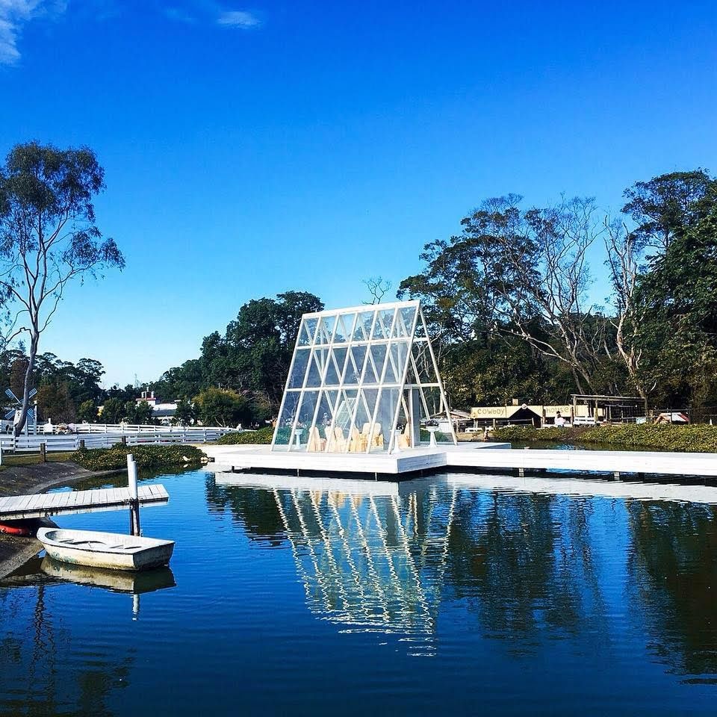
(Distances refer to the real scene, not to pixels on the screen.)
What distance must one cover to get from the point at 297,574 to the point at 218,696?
15.6 ft

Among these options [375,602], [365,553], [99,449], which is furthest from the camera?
[99,449]

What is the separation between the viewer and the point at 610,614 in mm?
9727

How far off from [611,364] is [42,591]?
144 ft

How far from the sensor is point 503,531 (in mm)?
15414

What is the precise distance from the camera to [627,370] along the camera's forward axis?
48.8 m

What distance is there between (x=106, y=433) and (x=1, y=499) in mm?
21445

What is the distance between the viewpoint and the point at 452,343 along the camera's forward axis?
56250 millimetres

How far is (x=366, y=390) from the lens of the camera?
87.0ft

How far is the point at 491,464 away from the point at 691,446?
1015 cm

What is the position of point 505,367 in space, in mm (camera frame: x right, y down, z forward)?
(10580, 619, 51844)

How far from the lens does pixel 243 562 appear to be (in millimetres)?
13367

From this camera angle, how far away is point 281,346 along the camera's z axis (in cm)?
6569

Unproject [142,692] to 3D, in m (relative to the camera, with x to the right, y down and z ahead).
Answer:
(-2.37, 3.67, 7.89)

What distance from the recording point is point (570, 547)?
13.6 m

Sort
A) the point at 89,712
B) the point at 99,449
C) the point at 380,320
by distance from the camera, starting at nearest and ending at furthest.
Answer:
the point at 89,712
the point at 380,320
the point at 99,449

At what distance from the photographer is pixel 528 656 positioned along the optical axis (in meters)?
8.45

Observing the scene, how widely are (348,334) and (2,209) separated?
1969 centimetres

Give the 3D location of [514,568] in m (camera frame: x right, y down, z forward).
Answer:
(2.66, 3.59, 12.28)

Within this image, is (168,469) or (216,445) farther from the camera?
(216,445)

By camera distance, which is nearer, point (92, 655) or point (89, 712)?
point (89, 712)

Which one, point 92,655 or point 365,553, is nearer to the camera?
point 92,655

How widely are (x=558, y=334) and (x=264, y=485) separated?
33472mm
